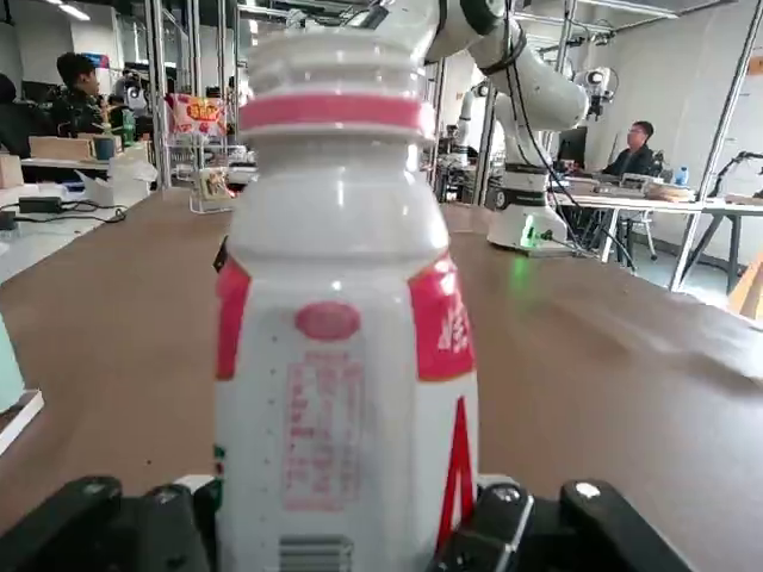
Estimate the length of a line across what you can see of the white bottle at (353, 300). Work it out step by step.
Real size ~ 4.7 cm
Edge pixels: (222, 300), (460, 300)
Size in pixels = 460 - 222 = 238 px
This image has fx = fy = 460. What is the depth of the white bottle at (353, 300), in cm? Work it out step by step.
Distance = focal length * real size / size in pixels = 460 * 4.7 / 238 = 9.1 cm
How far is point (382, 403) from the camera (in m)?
0.085
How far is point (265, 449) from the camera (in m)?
0.086
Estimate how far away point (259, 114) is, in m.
0.088
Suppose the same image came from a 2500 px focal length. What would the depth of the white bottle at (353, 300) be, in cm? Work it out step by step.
Distance = focal length * real size / size in pixels = 2500 * 4.7 / 238 = 49.4 cm
